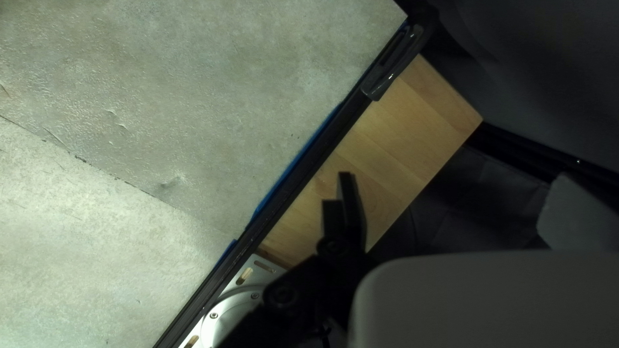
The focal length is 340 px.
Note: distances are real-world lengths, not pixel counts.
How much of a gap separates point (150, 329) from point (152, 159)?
222mm

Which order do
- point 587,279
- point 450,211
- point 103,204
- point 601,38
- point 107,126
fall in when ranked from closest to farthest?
point 587,279
point 601,38
point 107,126
point 103,204
point 450,211

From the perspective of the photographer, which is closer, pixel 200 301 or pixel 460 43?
pixel 460 43

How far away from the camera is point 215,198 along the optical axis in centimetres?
37.7

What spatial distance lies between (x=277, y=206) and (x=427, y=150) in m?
0.191

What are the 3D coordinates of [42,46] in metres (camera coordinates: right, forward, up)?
(-0.229, 0.294, 0.109)

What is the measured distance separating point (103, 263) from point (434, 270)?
0.402 meters

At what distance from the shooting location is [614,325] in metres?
0.065

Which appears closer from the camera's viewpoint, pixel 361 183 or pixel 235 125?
pixel 235 125

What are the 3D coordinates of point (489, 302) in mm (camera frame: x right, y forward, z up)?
(36, 70, -26)

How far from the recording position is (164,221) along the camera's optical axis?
0.375 m

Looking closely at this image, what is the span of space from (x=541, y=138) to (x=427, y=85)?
0.131m

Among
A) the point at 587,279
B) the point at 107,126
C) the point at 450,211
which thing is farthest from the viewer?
the point at 450,211

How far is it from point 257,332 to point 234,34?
29.4cm

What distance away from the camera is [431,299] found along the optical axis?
2.79 inches

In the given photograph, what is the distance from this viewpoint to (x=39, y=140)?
0.320 metres

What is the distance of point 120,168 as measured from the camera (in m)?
0.345

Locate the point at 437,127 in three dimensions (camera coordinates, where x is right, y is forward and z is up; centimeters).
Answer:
(14.9, 40.2, 5.5)

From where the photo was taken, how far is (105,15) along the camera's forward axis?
0.295 meters

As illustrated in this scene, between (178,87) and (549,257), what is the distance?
1.060ft

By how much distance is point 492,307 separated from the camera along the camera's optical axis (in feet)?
0.224

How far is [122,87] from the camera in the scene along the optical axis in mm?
318

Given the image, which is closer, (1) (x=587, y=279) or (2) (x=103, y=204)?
(1) (x=587, y=279)
